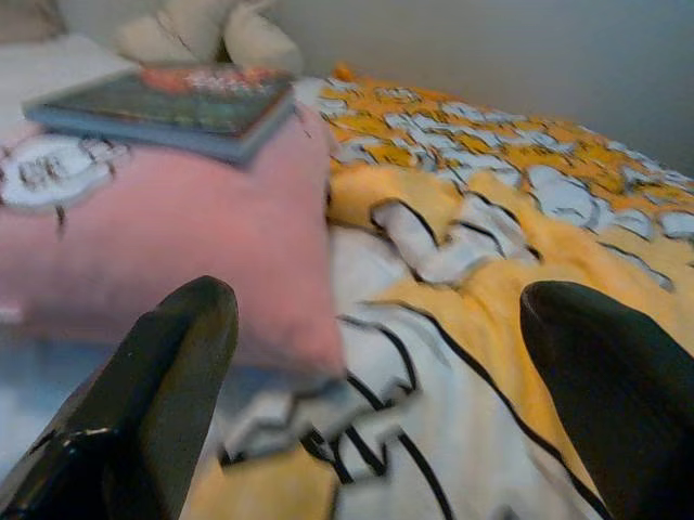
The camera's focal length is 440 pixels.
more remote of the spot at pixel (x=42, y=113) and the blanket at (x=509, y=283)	the blanket at (x=509, y=283)
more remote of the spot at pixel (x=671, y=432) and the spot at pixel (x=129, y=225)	the spot at pixel (x=129, y=225)
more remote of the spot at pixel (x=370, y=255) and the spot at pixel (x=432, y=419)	the spot at pixel (x=370, y=255)
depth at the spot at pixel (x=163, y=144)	0.284 m
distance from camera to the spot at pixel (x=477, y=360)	0.303 m
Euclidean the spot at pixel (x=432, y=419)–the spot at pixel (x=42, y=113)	0.313 m
